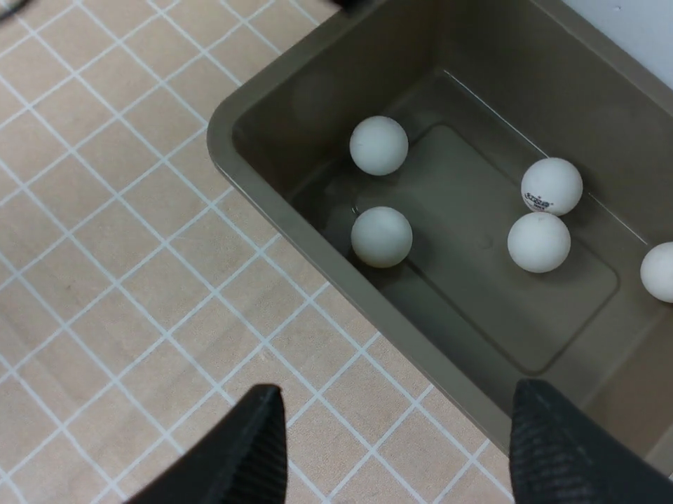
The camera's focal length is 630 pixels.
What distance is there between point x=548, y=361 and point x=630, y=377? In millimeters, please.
50
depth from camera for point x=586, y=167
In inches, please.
17.2
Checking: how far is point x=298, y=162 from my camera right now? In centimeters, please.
43.6
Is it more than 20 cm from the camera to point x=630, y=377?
yep
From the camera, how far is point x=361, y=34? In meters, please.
0.396
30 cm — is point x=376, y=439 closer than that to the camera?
nope
